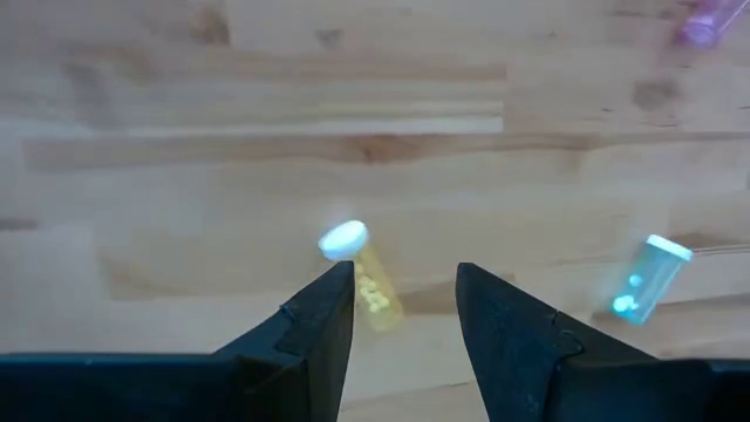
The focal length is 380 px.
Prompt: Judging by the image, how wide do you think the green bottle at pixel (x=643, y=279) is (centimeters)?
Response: 3.2

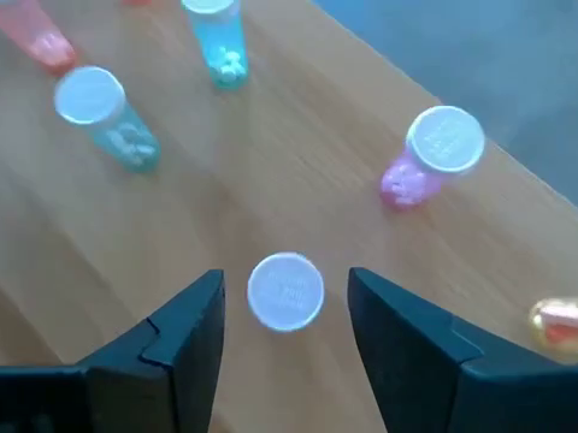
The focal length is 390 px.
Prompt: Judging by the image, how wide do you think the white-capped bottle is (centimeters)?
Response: 2.6

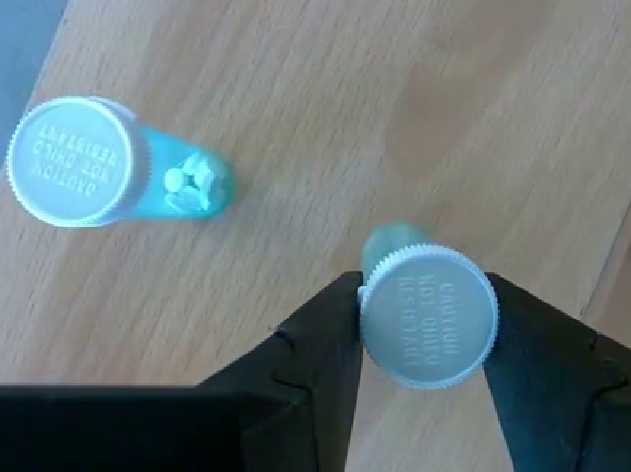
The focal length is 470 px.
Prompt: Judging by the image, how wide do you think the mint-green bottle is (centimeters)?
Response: 2.8

